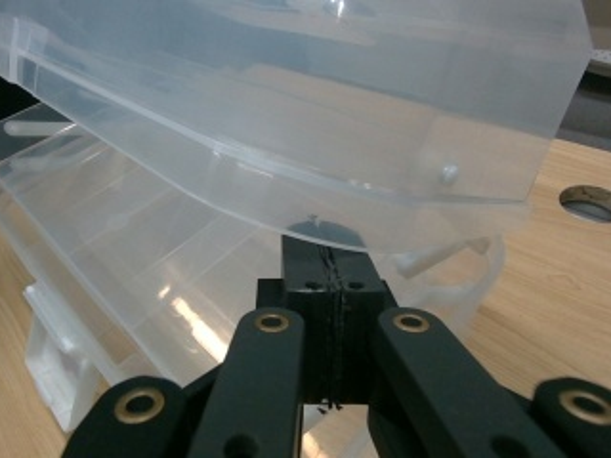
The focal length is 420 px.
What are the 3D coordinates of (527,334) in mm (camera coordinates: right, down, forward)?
(149, 71, 286)

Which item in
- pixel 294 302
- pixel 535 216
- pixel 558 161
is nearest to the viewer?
pixel 294 302

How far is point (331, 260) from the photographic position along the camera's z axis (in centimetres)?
10.3

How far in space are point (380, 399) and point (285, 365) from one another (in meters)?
0.024

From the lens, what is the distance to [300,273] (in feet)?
0.298

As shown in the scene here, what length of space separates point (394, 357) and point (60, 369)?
0.745 ft

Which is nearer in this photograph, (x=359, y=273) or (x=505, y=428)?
(x=505, y=428)

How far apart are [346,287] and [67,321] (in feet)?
0.616

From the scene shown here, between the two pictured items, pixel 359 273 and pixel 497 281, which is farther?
pixel 497 281

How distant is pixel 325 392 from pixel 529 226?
330 mm

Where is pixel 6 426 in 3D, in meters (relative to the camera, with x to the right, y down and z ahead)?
(-0.204, 0.135, 0.270)

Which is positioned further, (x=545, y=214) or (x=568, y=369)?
(x=545, y=214)

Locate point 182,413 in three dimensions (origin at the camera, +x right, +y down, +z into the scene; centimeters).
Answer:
(-1.7, 2.5, 5.6)

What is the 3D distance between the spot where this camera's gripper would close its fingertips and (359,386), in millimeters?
38

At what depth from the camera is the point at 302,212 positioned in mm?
113

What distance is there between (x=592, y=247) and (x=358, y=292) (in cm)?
32.9

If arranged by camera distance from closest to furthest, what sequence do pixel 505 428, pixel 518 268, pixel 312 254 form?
pixel 505 428 < pixel 312 254 < pixel 518 268

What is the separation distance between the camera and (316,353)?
0.085 meters

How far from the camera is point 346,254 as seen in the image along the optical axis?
4.16 inches

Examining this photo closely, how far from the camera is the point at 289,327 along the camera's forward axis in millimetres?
73

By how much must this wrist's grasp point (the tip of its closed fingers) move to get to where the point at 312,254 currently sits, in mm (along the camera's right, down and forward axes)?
(-1, 0, -6)

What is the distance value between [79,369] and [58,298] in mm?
44

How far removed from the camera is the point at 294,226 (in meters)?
0.114

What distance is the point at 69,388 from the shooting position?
0.213 meters

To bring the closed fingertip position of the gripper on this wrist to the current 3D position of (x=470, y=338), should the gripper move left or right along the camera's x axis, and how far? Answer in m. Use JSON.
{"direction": "right", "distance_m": 0.109}

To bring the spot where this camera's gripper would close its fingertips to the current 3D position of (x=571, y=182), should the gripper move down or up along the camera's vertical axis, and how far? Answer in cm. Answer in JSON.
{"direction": "up", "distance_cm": 4.9}

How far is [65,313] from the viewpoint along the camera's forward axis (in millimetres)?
216
